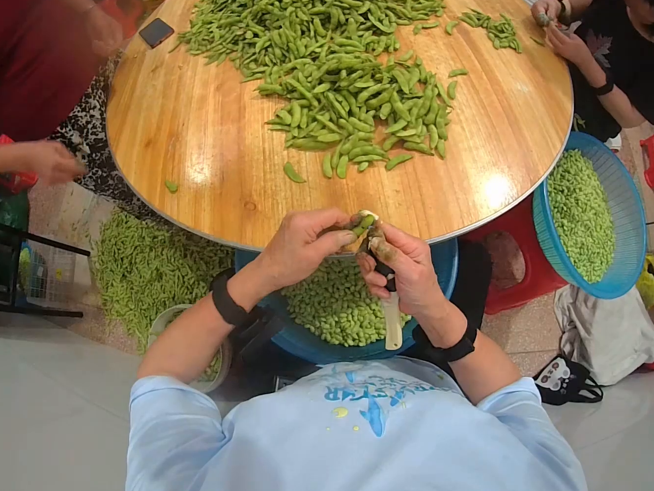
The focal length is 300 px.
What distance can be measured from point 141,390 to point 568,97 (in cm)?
87.3

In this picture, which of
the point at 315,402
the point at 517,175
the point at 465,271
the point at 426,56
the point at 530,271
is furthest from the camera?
the point at 530,271

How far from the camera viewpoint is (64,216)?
1428 millimetres

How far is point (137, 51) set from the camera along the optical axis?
560 mm

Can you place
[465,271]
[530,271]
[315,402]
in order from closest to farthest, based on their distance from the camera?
[315,402], [465,271], [530,271]

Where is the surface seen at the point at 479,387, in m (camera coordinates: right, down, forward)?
(0.208, 0.189, 0.337)

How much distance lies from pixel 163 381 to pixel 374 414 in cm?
23.0

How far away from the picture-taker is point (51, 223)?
1424 mm

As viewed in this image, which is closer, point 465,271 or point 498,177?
point 498,177

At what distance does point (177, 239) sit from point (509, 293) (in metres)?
1.247

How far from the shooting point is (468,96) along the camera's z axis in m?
0.440

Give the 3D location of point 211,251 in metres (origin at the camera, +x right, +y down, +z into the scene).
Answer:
(-0.440, 0.024, 1.096)

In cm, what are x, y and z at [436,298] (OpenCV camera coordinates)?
(12.7, 6.1, 33.0)

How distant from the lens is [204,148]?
464 mm

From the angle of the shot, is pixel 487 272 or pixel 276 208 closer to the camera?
pixel 276 208

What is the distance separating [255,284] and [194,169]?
0.840 feet

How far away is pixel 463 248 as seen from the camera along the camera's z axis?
60.4 cm

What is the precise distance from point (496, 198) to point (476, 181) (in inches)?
1.56

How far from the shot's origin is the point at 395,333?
14.67 inches

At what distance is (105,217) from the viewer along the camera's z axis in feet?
4.382

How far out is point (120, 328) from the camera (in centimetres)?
117.8

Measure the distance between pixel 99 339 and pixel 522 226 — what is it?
1.844m

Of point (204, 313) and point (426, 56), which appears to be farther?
point (426, 56)
